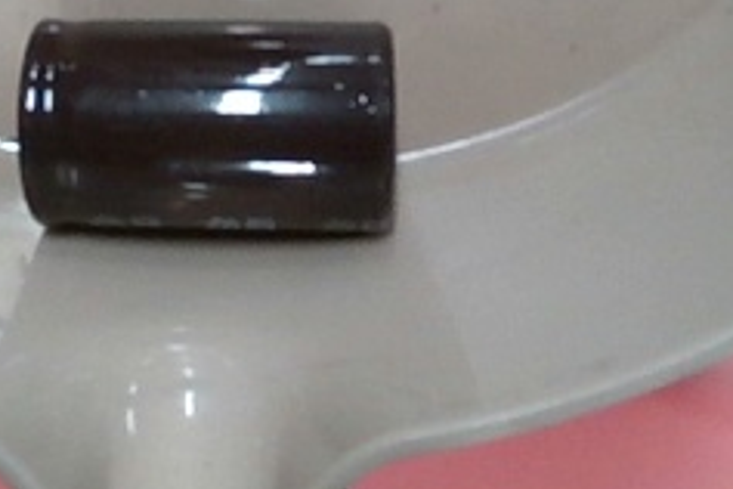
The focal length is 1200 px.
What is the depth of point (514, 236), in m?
0.160
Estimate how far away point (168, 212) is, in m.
0.162
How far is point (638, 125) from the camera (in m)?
0.165
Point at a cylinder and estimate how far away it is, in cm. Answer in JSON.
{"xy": [208, 125], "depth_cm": 15.8}
